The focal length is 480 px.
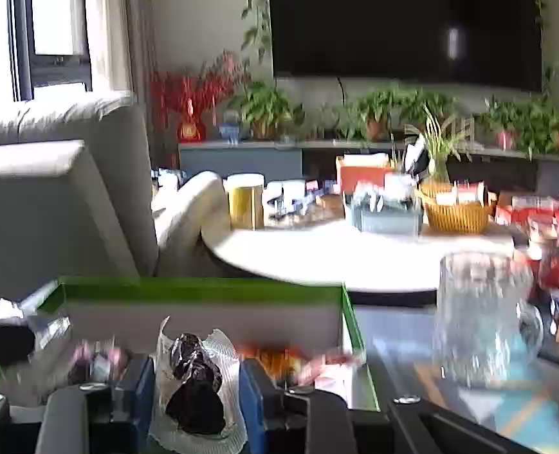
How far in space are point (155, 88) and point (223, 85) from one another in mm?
394

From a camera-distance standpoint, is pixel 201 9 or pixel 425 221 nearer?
pixel 425 221

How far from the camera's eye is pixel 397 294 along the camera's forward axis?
79.6 centimetres

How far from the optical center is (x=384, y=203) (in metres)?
1.072

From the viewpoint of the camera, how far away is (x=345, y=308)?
411mm

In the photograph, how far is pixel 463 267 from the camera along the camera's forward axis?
1.274ft

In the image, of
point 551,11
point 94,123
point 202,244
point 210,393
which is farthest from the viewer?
point 551,11

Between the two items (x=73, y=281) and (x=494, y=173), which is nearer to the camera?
(x=73, y=281)

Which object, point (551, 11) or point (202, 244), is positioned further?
point (551, 11)

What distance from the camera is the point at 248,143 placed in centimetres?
255.4

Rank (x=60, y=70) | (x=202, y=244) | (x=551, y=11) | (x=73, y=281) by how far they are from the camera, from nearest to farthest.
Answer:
1. (x=73, y=281)
2. (x=202, y=244)
3. (x=60, y=70)
4. (x=551, y=11)

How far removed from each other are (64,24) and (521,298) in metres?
2.487

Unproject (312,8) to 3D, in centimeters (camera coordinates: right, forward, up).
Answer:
(21.7, 245.2, 120.3)

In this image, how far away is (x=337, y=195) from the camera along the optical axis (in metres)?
1.263

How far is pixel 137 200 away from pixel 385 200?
1.841ft

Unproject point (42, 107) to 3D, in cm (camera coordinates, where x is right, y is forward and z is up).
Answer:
(-39.1, 72.0, 20.8)

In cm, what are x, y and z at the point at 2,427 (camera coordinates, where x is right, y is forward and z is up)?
(-4.9, 7.0, -3.6)

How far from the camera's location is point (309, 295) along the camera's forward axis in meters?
0.434

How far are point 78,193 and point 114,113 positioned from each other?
0.155m

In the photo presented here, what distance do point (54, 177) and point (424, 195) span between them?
0.840 metres

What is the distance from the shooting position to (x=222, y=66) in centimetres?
255.2

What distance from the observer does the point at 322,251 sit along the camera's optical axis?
97.1cm

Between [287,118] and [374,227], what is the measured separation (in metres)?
1.573
